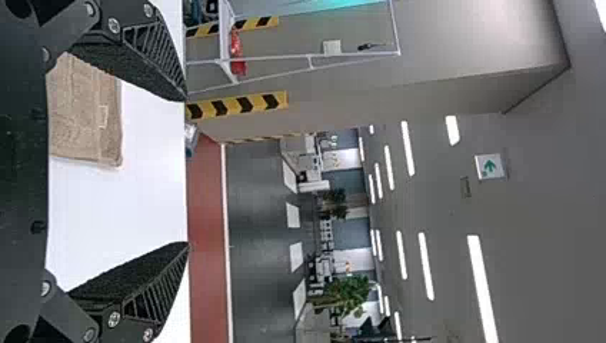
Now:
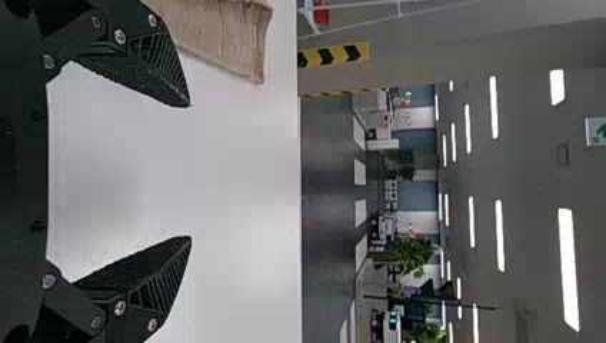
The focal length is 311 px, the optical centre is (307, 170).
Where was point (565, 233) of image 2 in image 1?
[475, 258]
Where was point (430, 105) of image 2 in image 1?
[355, 146]
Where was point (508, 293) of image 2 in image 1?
[439, 321]
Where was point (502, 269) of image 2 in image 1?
[431, 298]
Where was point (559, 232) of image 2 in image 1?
[470, 257]
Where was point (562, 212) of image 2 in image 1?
[470, 238]
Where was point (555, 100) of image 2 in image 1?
[452, 141]
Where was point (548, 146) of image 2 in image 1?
[453, 180]
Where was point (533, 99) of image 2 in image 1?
[436, 140]
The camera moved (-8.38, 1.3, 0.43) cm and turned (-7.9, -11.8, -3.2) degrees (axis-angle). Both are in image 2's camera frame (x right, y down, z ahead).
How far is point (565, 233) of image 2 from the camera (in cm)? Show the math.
Same point in image 1: (475, 258)
Lens distortion: small
With the camera's turn undone = (475, 258) rotated by (7.9, 11.8, 3.2) degrees = (557, 234)
Shift in x = 557 - 565 = -8 px, too small to triangulate
Depth by eye ≈ 332.1 cm
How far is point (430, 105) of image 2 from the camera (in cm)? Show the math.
Same point in image 1: (355, 146)
Lens distortion: small
With the camera's turn undone = (355, 146) rotated by (7.9, 11.8, 3.2) degrees = (428, 104)
Shift in x = 428 - 430 = -2 px, too small to triangulate
Depth by eye ≈ 895.9 cm
